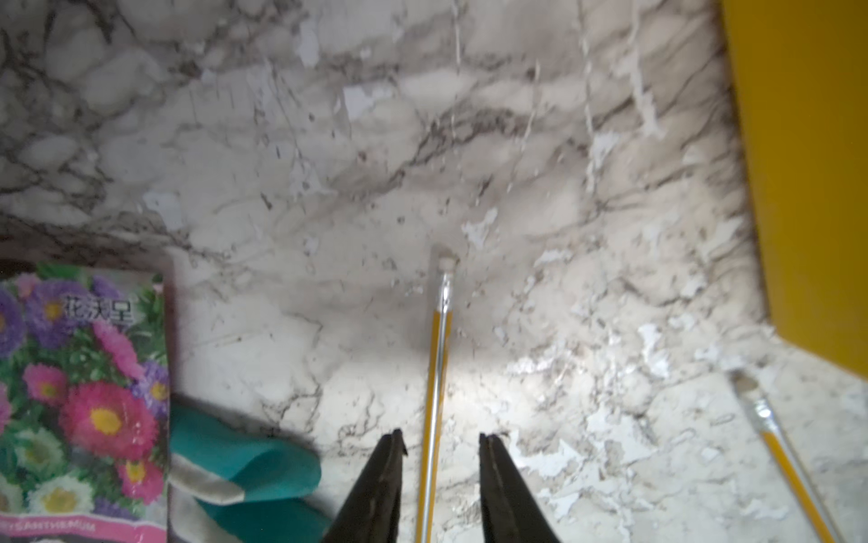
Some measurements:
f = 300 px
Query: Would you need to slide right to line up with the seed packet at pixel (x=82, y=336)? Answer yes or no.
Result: No.
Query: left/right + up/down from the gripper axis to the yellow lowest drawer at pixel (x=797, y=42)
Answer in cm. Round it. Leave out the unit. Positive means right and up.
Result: (+8, +10)
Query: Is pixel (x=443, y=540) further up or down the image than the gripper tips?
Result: Down.
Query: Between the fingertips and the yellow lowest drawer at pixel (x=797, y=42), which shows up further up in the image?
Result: The yellow lowest drawer at pixel (x=797, y=42).
